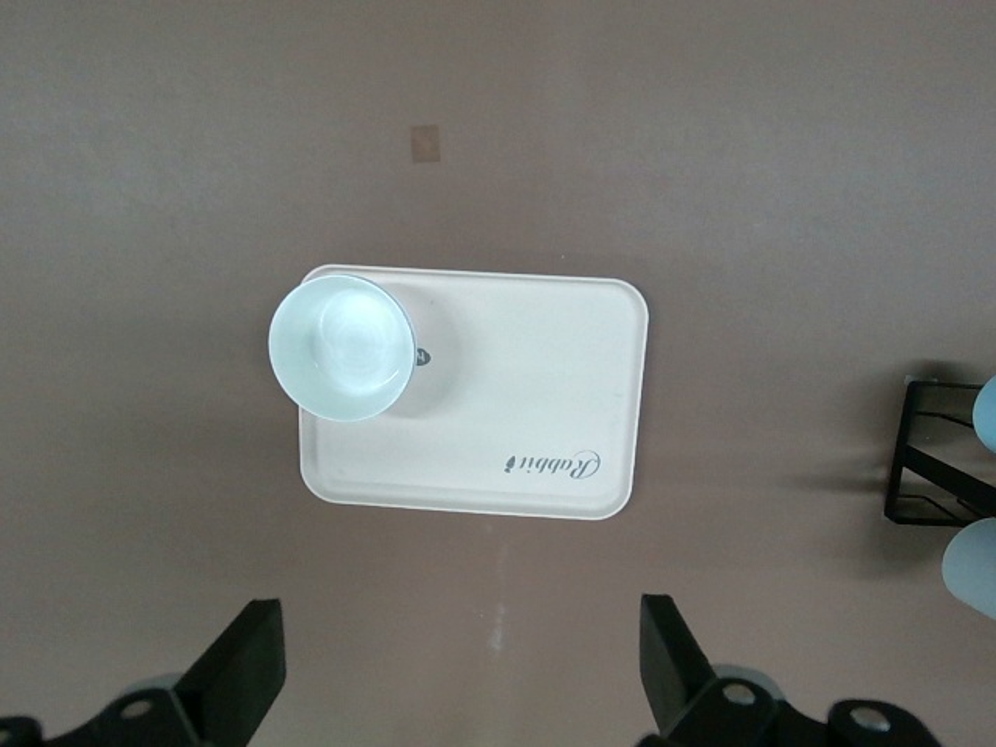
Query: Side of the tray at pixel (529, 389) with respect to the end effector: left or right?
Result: It's right for the tray at pixel (529, 389).
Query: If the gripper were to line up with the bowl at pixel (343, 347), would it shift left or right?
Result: I'd say left.
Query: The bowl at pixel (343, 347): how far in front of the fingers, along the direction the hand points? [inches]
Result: 14.6 inches ahead.
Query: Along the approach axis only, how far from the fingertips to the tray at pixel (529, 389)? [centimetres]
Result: 38.3 centimetres along the approach axis.
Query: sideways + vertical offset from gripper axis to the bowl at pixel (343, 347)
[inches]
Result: Move 5.1 inches left and 2.3 inches up.
